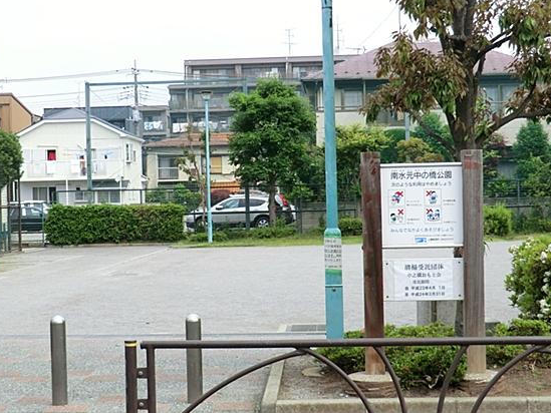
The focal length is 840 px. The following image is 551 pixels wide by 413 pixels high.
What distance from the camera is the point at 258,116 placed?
32435 mm

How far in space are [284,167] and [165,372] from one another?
23.9 m

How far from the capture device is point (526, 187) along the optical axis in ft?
113

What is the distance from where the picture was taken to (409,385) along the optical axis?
7.22 metres

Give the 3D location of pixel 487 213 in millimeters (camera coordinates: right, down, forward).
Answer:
(7804, 240, 30783)

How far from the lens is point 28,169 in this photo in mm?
53901

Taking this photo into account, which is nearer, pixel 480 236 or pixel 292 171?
pixel 480 236

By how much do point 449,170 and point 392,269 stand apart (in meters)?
0.99

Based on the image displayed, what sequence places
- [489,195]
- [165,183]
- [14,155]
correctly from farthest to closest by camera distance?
[165,183] > [489,195] > [14,155]

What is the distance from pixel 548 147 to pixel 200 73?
4439 centimetres

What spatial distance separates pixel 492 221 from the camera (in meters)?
30.6

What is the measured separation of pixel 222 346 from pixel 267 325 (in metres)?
6.79

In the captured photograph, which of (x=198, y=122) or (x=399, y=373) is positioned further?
(x=198, y=122)

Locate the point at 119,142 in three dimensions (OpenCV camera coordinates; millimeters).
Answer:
(-10197, -4178, 54795)

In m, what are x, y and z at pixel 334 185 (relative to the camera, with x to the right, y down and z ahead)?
(0.60, -0.21, 8.52)

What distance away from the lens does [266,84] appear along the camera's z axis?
32.9m

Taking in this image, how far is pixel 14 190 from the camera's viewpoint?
38.9 metres

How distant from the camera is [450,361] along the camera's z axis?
7237 millimetres

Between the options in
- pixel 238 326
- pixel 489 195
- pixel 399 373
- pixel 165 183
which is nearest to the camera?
pixel 399 373

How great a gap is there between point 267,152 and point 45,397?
25232mm

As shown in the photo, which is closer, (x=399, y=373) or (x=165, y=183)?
(x=399, y=373)

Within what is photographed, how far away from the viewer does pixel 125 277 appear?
19962 mm

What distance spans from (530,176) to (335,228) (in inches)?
1117
